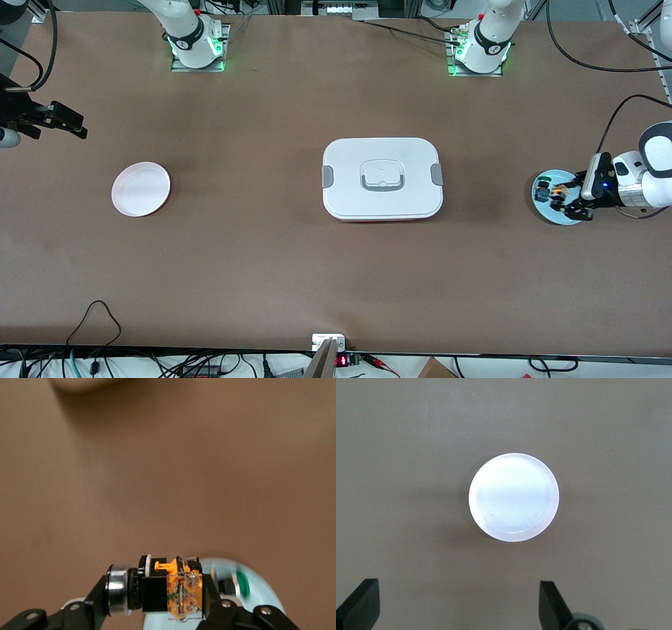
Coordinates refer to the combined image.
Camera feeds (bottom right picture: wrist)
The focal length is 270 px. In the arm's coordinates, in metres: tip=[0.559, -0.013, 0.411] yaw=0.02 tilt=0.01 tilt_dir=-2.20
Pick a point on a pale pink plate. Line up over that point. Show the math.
Pale pink plate: at (514, 498)
Where the gripper would land: (474, 492)
Offset right in the picture ≈ 0.085 m
Offset up in the picture ≈ -0.015 m
Picture right, in the arm's axes = (cos(yaw), sin(yaw)) = (cos(0.02), sin(0.02)) = (1.000, 0.020)
Picture up, in the arm's axes = (-sin(yaw), cos(yaw)) = (-0.020, 1.000)
Move = offset right × picture right + offset up × picture up = 0.085 × (1.000, 0.020) + (-0.015) × (-0.020, 1.000) = (0.085, -0.013) m
Goal = tip + move = (0.559, -0.013) + (0.085, -0.013) = (0.644, -0.026) m
Distance to move = √(0.085² + (-0.013)²) = 0.086 m
Lined up before the move (within 0.02 m)? 0.086 ≥ 0.02, so no
